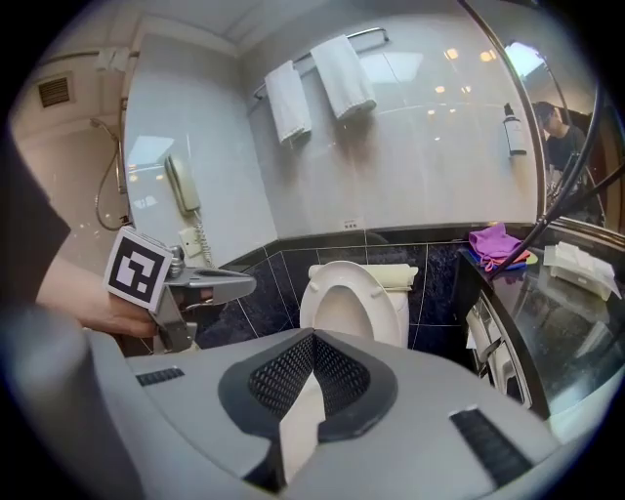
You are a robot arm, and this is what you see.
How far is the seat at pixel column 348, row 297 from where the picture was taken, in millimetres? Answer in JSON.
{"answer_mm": 455}

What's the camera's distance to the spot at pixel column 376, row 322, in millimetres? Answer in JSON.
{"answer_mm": 421}

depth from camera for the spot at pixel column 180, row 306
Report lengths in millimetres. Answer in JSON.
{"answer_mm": 137}

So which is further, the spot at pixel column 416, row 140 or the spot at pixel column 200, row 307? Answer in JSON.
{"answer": "spot at pixel column 416, row 140"}

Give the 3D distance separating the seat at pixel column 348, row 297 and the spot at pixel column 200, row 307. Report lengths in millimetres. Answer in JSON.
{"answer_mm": 397}

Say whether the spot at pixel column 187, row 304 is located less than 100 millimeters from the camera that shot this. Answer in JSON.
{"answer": false}

